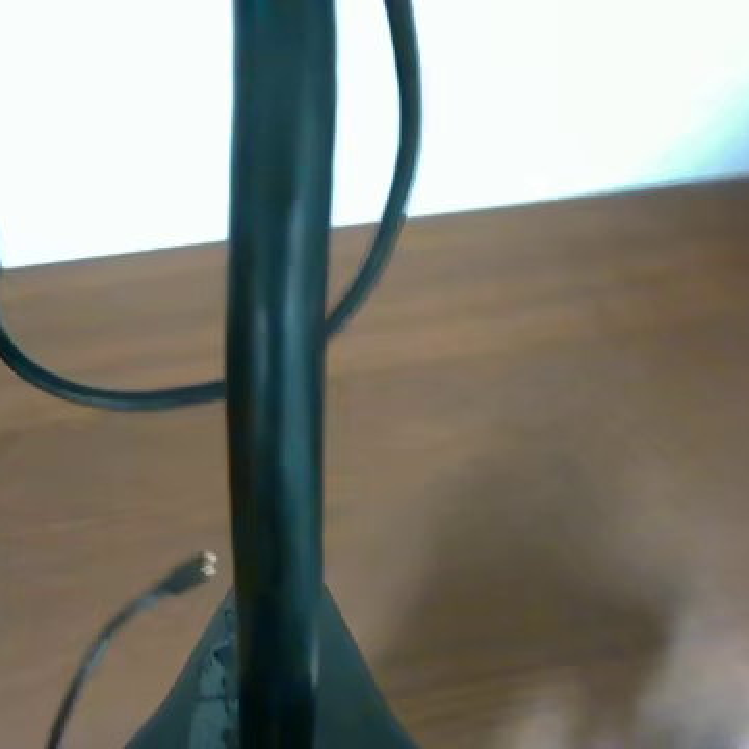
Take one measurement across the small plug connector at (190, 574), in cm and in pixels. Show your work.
Physical size ≈ 4.5 cm
Opposite edges: (162, 592), (215, 559)
Apparent size = sqrt((215 - 162)^2 + (592 - 559)^2) = 62 px
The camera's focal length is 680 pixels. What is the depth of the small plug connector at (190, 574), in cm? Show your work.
Distance from the camera = focal length * physical size / apparent size = 680 * 4.5 / 62 = 49.4 cm
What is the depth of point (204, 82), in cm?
45.4
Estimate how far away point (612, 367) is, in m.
0.61
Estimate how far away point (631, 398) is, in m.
0.60
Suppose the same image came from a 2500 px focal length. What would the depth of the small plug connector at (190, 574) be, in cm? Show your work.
Distance from the camera = focal length * physical size / apparent size = 2500 * 4.5 / 62 = 181.5 cm
